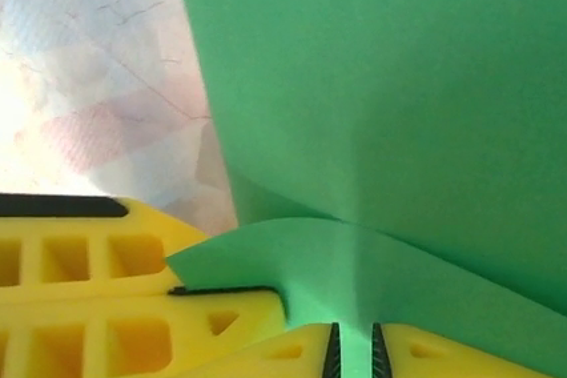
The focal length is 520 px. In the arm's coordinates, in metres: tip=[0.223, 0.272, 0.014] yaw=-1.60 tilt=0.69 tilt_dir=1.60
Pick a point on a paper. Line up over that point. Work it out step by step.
Paper: at (487, 31)
Going straight down, the gripper lands at: (368, 337)
Gap right in the image ≈ 0.017 m
Gap up in the image ≈ 0.059 m
Image right, in the arm's axes = (cos(yaw), sin(yaw)) = (cos(-1.60), sin(-1.60)) = (-0.029, -1.000)
Image up, in the arm's axes = (-sin(yaw), cos(yaw)) = (1.000, -0.029)
Move = gap right × image right + gap up × image up = 0.017 × (-0.029, -1.000) + 0.059 × (1.000, -0.029) = (0.059, -0.019) m
Target = tip + move = (0.223, 0.272) + (0.059, -0.019) = (0.282, 0.253) m
Distance to move = √(0.059² + (-0.019)²) = 0.062 m
Lined up before the move (within 0.02 m)? 0.062 ≥ 0.02, so no
